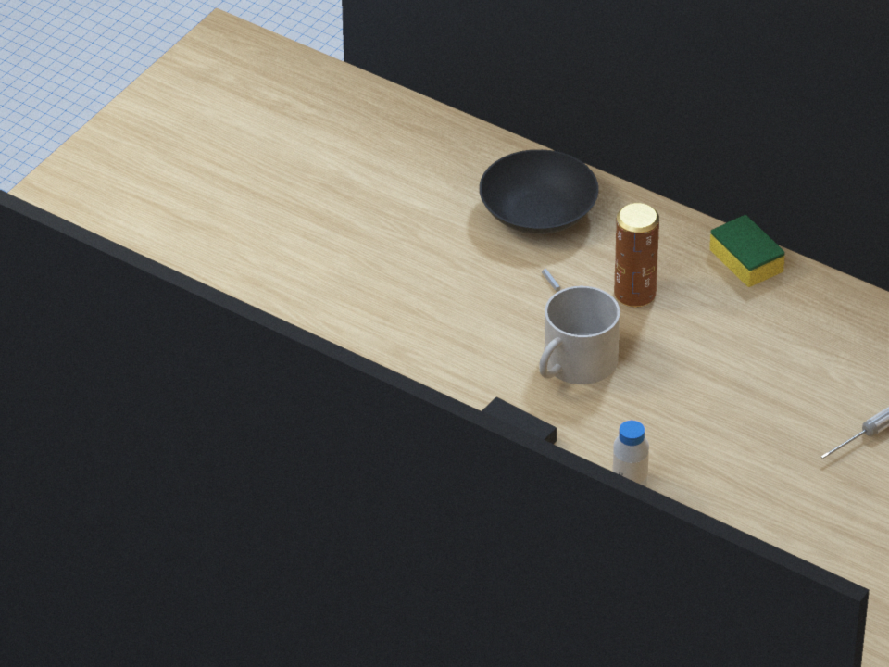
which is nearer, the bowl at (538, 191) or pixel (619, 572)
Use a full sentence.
Of the bowl at (538, 191) and pixel (619, 572), the camera is closer to pixel (619, 572).
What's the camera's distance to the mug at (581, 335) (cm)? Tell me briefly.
The mug at (581, 335) is at a depth of 452cm.
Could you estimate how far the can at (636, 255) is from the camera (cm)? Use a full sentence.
The photo places the can at (636, 255) at a depth of 461cm.
